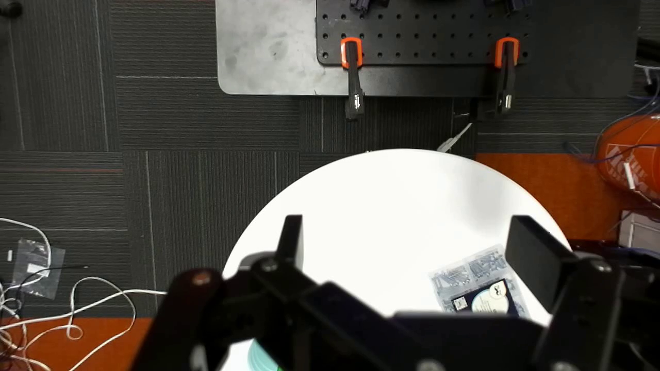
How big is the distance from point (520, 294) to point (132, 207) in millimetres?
1159

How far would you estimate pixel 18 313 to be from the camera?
4.265 feet

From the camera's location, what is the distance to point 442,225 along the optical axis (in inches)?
23.00

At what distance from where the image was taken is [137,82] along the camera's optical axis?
46.54 inches

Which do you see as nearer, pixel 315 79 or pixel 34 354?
pixel 315 79

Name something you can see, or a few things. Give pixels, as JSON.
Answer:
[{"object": "cup", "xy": [260, 357]}]

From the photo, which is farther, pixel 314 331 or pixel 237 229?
pixel 237 229

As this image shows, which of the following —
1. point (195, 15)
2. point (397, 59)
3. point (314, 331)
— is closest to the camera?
point (314, 331)

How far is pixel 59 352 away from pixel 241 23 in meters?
1.402

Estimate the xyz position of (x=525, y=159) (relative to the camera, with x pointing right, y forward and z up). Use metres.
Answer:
(0.620, 1.222, 0.085)

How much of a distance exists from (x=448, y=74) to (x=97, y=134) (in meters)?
1.137

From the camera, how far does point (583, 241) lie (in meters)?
1.262

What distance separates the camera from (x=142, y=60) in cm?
117.2

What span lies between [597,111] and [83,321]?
183.9cm

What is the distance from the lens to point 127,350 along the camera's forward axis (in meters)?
1.323

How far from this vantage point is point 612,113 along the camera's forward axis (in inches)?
47.21

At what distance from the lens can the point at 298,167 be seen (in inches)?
48.02

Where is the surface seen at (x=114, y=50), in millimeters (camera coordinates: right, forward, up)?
(-674, 1169, 419)
